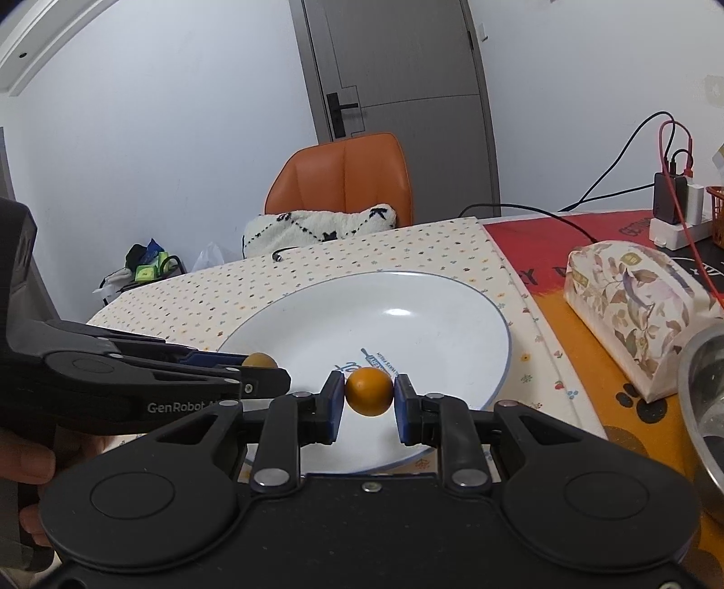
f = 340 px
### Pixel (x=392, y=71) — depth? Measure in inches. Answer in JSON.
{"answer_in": 55.5}

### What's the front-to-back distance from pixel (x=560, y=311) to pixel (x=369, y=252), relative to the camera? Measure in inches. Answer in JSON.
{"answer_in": 8.1}

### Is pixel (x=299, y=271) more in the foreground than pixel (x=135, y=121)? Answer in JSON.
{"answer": true}

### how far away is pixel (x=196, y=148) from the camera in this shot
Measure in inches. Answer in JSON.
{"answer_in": 62.0}

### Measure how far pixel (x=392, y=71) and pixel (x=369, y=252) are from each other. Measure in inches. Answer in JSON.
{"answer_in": 56.1}

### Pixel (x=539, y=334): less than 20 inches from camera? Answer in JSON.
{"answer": true}

